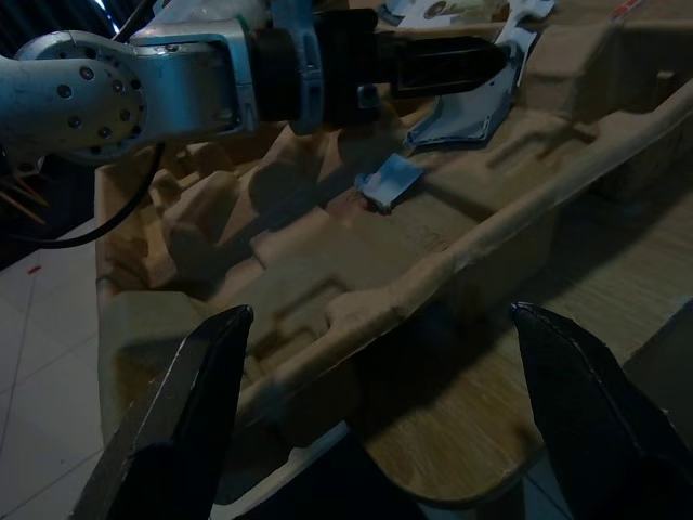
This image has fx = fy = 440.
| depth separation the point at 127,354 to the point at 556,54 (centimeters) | 6.6 |
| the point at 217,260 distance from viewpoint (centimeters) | 26.2 |
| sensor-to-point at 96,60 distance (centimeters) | 19.4 |
